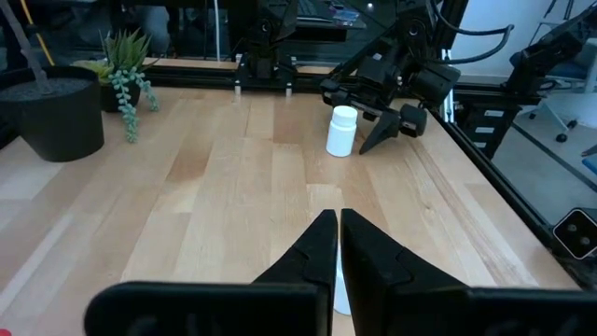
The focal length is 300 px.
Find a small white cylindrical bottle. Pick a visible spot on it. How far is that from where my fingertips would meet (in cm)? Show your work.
Where the fingertips would meet: pixel (329, 224), depth ~ 11.0 cm
Small white cylindrical bottle: pixel (342, 125), depth ~ 43.7 cm
Forward = object depth - fingertip depth = 43.7 - 11.0 = 32.7 cm
Right of the fingertips ~ 5.0 cm
Down from the fingertips ~ -8.5 cm
Distance = sqrt(forward**2 + right**2 + down**2) = sqrt(32.7**2 + 5.0**2 + (-8.5)**2) = 34.2 cm
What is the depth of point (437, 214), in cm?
38.3
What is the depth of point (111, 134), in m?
0.464
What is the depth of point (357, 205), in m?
0.384
